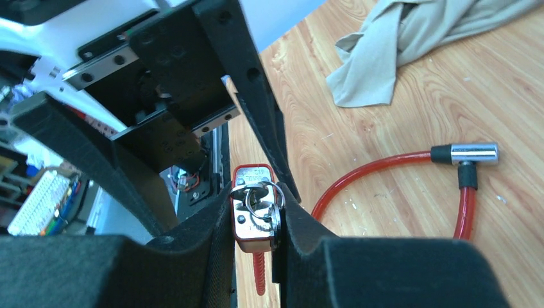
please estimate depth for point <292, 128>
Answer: 51.4 centimetres.
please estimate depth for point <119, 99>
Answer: 17.4 centimetres.
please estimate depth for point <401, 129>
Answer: 37.6 centimetres.
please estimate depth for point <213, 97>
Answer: 20.2 centimetres.
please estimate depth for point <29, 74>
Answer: 40.2 centimetres.
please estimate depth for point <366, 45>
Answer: 43.4 centimetres.
